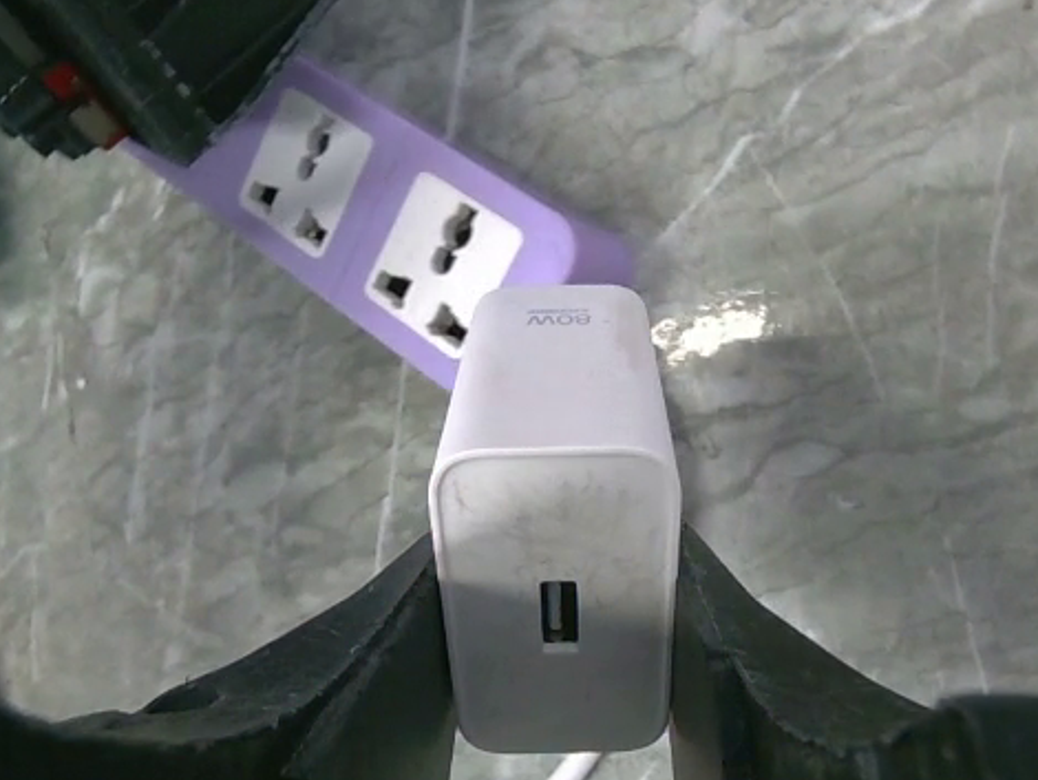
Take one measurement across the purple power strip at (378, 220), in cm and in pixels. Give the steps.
True size ≈ 4.9 cm
Edge pixels: (331, 304), (428, 133)
Size in pixels = sqrt((428 - 331)^2 + (304 - 133)^2) = 197 px
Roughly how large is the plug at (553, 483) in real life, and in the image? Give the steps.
True size ≈ 7.4 cm
Edge pixels: (549, 288), (560, 750)
Size in pixels = sqrt((560 - 549)^2 + (750 - 288)^2) = 462 px
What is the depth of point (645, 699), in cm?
12.6
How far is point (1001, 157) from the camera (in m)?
0.18
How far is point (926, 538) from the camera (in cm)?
18.9
